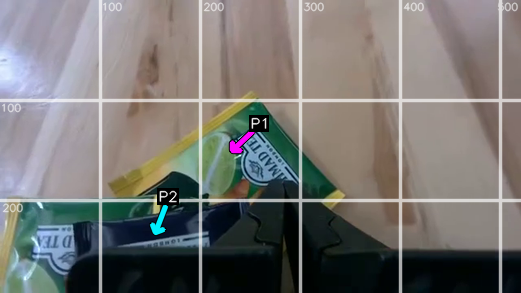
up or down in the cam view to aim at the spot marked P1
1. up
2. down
1. up

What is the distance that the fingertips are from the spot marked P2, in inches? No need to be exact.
2 in

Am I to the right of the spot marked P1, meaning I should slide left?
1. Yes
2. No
1. Yes

